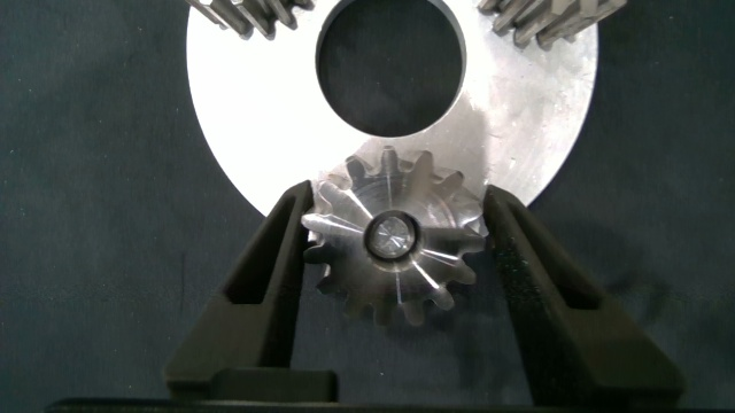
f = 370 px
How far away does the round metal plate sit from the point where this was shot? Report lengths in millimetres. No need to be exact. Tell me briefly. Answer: Roughly 128mm from the viewpoint.
